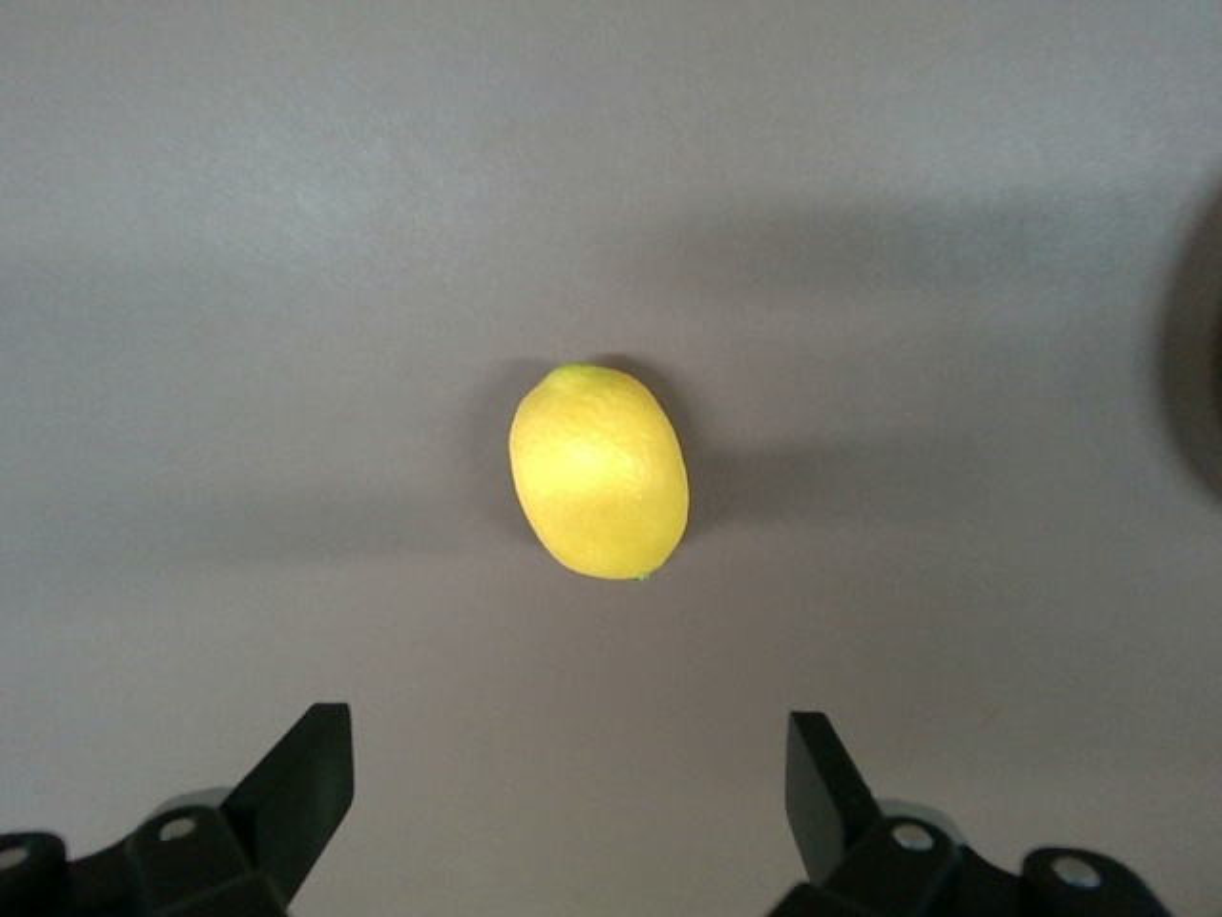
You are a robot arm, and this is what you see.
From the image, the width of the yellow lemon is estimated at 0.062 m.
The yellow lemon has a depth from the camera of 0.256 m.
